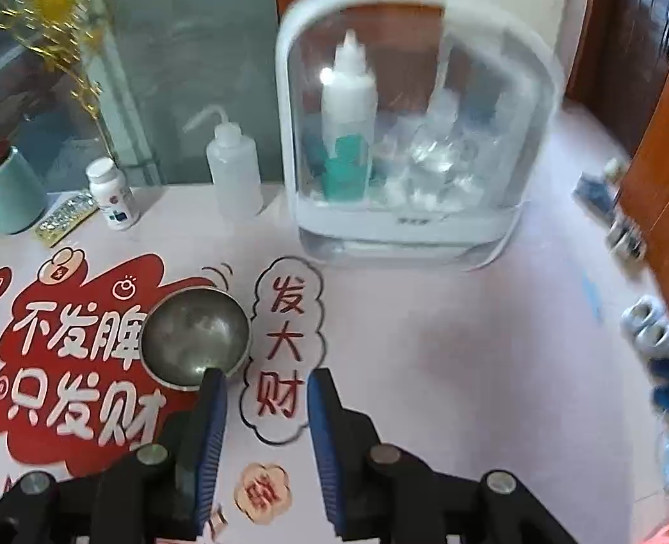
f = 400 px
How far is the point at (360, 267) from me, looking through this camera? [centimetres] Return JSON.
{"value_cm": 46.5}
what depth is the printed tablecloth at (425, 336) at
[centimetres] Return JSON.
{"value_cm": 41.5}
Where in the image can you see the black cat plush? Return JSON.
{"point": null}
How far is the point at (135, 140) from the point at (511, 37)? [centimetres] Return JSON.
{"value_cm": 53.2}
